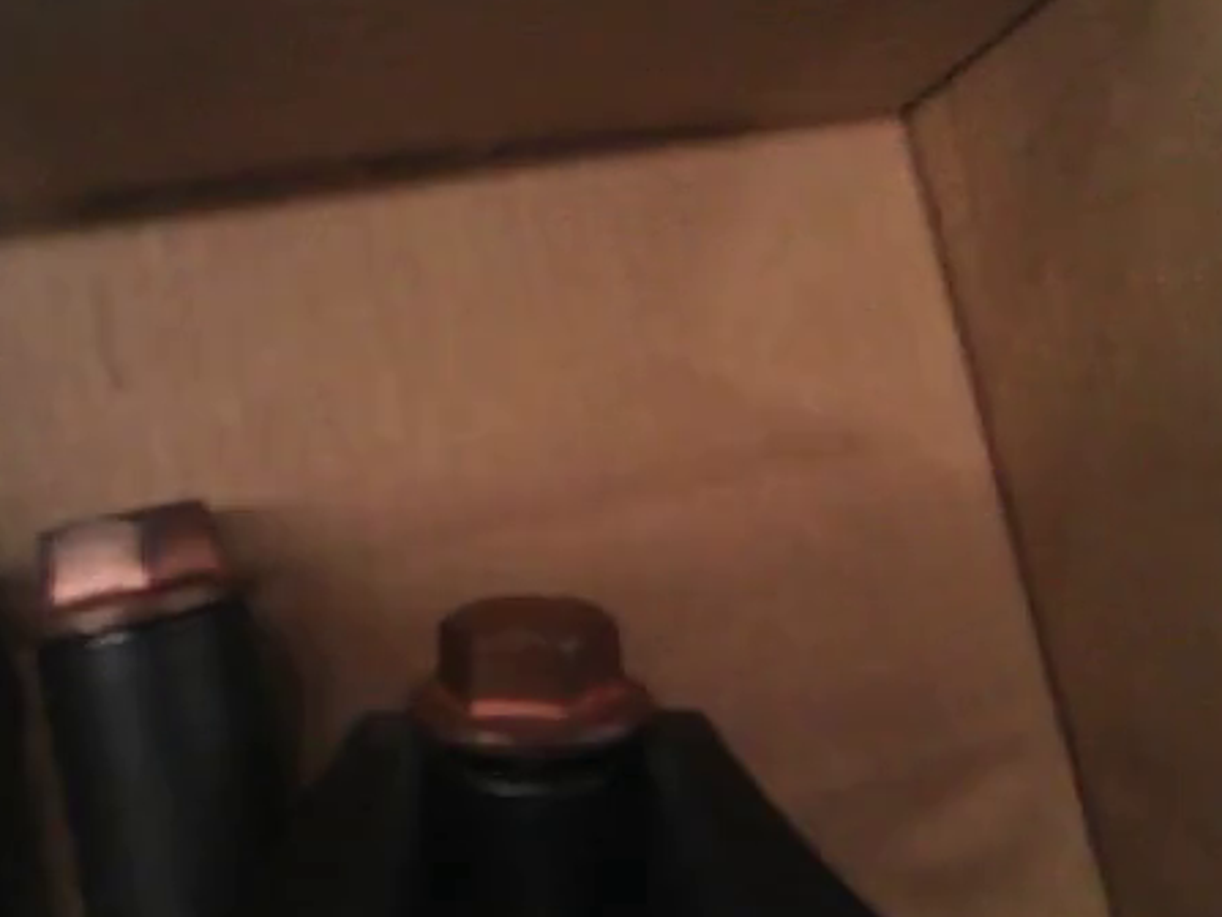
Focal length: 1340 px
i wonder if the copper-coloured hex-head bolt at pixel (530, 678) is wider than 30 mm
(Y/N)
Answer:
N
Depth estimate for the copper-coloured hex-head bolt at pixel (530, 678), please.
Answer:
103 mm
